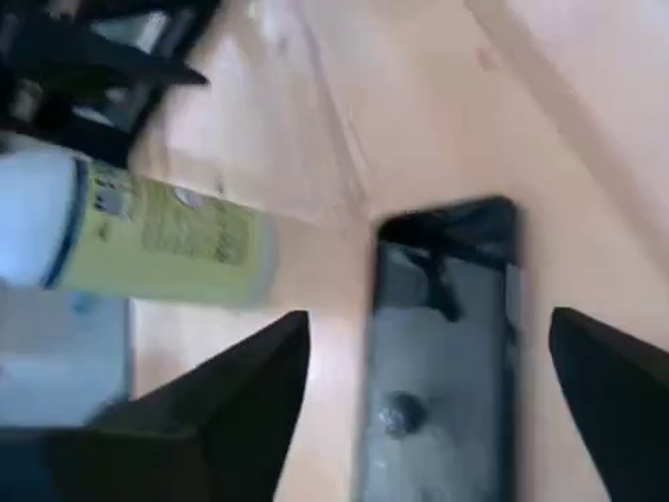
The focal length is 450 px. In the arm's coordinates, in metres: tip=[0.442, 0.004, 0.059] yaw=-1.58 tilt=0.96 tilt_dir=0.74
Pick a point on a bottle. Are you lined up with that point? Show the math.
Bottle: at (66, 223)
Going straight down, the gripper lands at: (554, 343)
Offset right in the picture ≈ -0.161 m
Offset up in the picture ≈ 0.054 m
Picture right, in the arm's axes = (cos(yaw), sin(yaw)) = (cos(-1.58), sin(-1.58)) = (-0.009, -1.000)
Picture up, in the arm's axes = (-sin(yaw), cos(yaw)) = (1.000, -0.009)
Move = offset right × picture right + offset up × picture up = -0.161 × (-0.009, -1.000) + 0.054 × (1.000, -0.009) = (0.055, 0.161) m
New position = tip + move = (0.442, 0.004) + (0.055, 0.161) = (0.497, 0.165) m
Length of the move = √(0.055² + 0.161²) = 0.170 m
Lined up (within 0.02 m)? 0.170 ≥ 0.02, so no
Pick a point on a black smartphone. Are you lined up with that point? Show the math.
Black smartphone: at (434, 458)
Going straight down, the gripper lands at: (554, 343)
Offset right in the picture ≈ -0.053 m
Offset up in the picture ≈ -0.041 m
Picture right, in the arm's axes = (cos(yaw), sin(yaw)) = (cos(-1.58), sin(-1.58)) = (-0.009, -1.000)
Picture up, in the arm's axes = (-sin(yaw), cos(yaw)) = (1.000, -0.009)
Move = offset right × picture right + offset up × picture up = -0.053 × (-0.009, -1.000) + (-0.041) × (1.000, -0.009) = (-0.041, 0.053) m
New position = tip + move = (0.442, 0.004) + (-0.041, 0.053) = (0.401, 0.057) m
Length of the move = √((-0.041)² + 0.053²) = 0.067 m
Lined up (within 0.02 m)? 0.067 ≥ 0.02, so no
